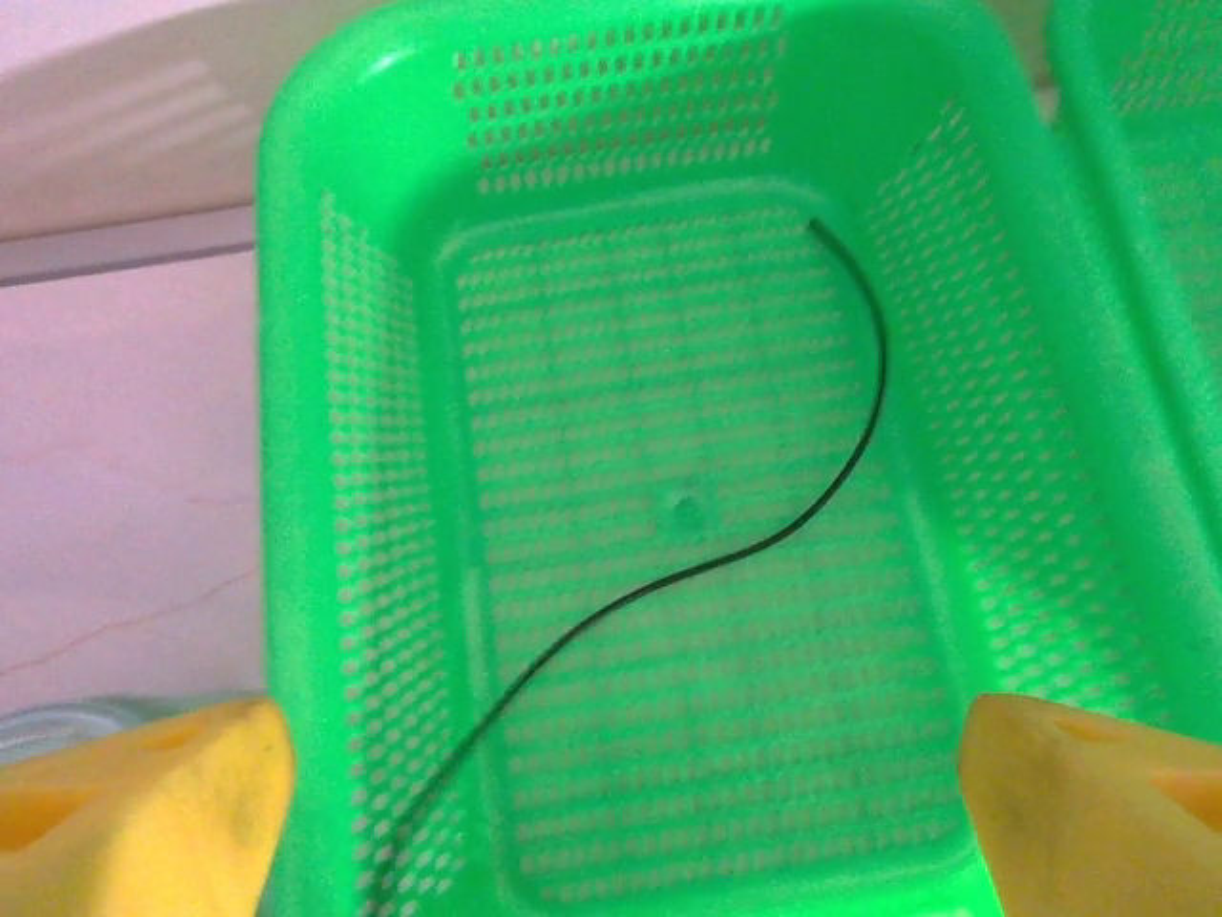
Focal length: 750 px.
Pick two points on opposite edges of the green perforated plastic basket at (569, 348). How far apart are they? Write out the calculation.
Physical size ≈ 26.8 cm
Edge pixels: (266, 458), (1177, 458)
Size in the image = 1177 − 266 = 911 px
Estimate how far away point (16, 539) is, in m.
0.321
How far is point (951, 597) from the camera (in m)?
0.294
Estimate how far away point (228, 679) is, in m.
0.302
